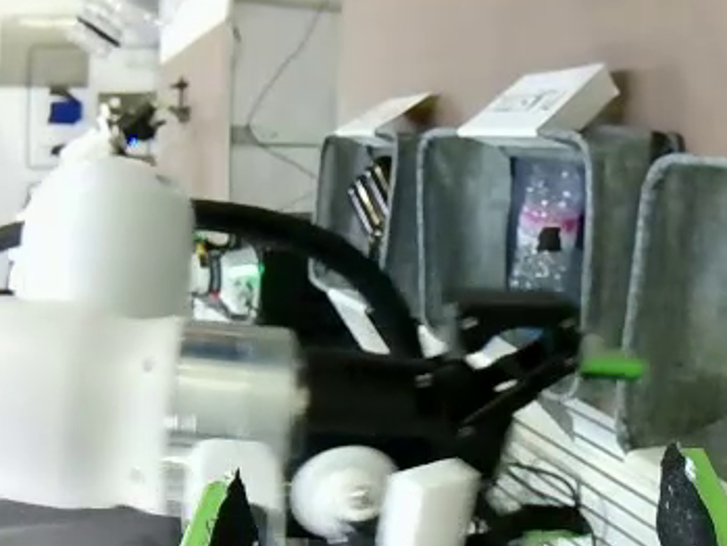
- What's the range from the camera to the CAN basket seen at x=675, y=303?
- About 0.531 m.
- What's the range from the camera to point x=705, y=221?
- About 0.513 m.
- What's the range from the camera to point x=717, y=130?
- About 0.549 m.
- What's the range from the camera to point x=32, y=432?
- About 0.269 m.
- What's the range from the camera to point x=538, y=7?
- About 0.756 m.
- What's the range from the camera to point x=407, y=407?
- About 0.305 m.
